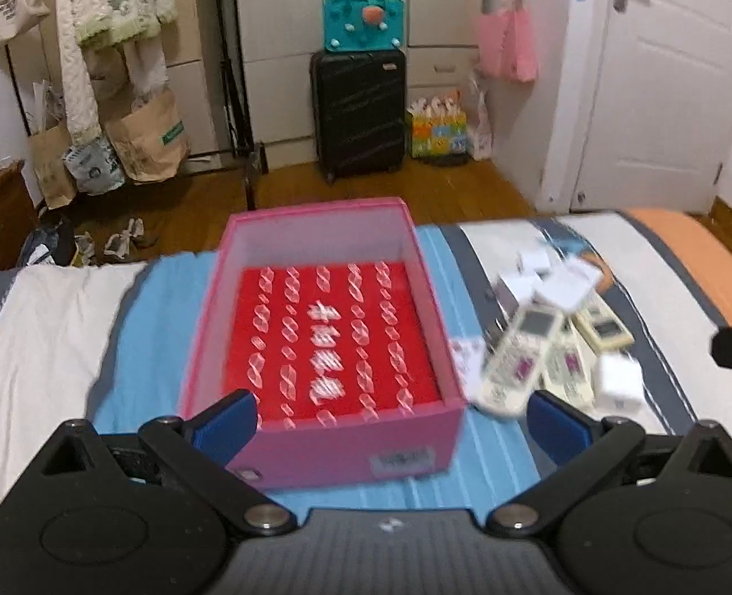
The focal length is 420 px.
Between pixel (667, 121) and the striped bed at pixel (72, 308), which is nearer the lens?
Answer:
the striped bed at pixel (72, 308)
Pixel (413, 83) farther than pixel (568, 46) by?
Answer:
24.6 inches
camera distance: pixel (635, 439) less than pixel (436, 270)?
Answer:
yes
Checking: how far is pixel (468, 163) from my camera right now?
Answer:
71.3 inches
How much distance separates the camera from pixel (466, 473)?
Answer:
13.5 inches
